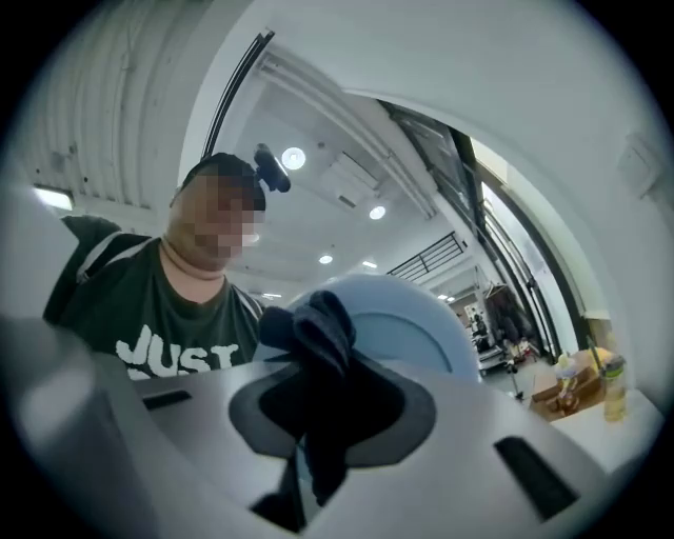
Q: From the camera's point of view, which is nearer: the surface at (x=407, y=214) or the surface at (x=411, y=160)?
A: The surface at (x=411, y=160) is the nearer one.
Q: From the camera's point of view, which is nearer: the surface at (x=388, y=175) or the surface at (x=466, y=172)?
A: The surface at (x=466, y=172) is the nearer one.
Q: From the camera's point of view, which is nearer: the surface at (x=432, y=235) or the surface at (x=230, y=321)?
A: The surface at (x=230, y=321) is the nearer one.
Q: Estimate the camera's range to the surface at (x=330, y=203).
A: Close to 4.57m.
